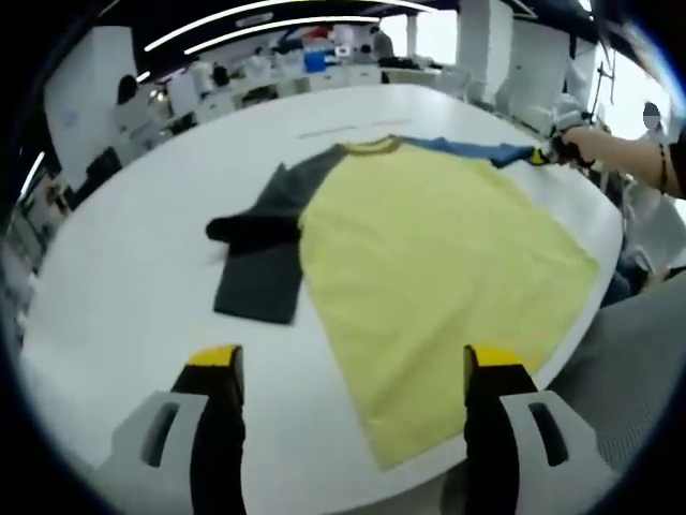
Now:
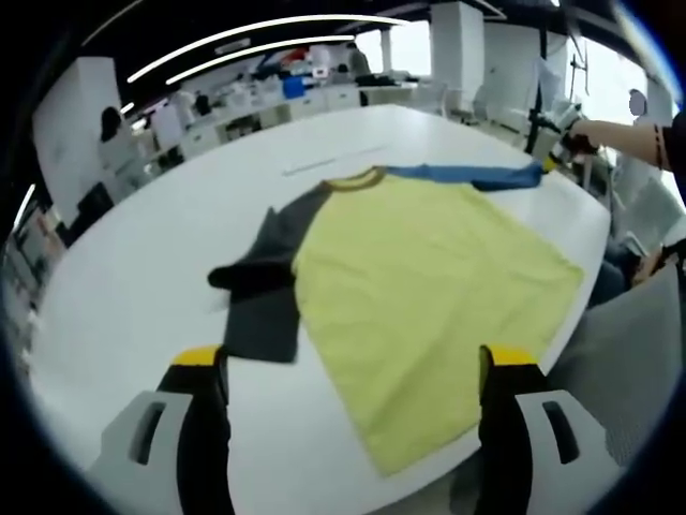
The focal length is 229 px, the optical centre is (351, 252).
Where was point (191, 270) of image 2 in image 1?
[192, 226]
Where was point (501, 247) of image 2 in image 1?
[520, 227]
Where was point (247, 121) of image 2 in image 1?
[264, 93]
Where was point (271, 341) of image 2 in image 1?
[269, 300]
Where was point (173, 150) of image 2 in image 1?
[187, 117]
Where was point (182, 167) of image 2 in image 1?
[195, 130]
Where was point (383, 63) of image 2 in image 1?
[407, 48]
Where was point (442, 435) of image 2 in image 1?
[449, 422]
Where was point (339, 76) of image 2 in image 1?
[361, 56]
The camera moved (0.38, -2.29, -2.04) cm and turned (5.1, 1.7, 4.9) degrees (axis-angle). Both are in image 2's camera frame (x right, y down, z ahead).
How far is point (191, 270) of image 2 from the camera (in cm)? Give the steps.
Match in image 1: (192, 226)
Lens distortion: too large to triangulate
Estimated depth ≈ 29.4 cm
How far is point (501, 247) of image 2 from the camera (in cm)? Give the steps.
Match in image 1: (520, 227)
Lens distortion: too large to triangulate
Estimated depth ≈ 27.2 cm
